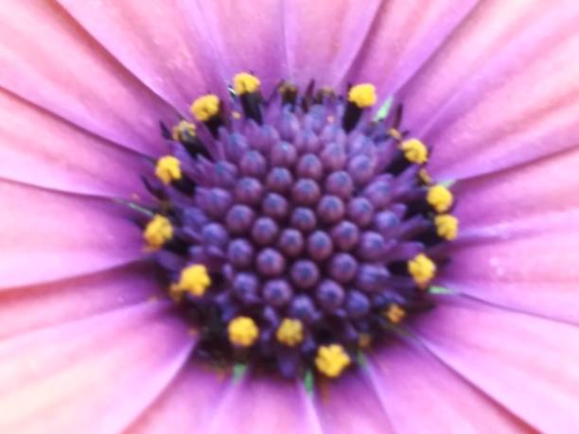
From this vantage point, how far off is point x=431, y=301 (cm)? Answer in JSON.
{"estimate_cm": 6.7}
From this vantage point, how far off is the flower center at x=296, y=226 (cm)? Answer in JSON.
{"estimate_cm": 6.6}
From this vantage point, how far off is point x=369, y=266 (cm)? Answer in JSON.
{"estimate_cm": 6.6}
From this vantage point, how far off is point x=153, y=279 (cm)? Answer in JSON.
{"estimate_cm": 6.6}
From this vantage point, how far off is point x=471, y=164 (cm)? Answer in JSON.
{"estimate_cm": 7.0}
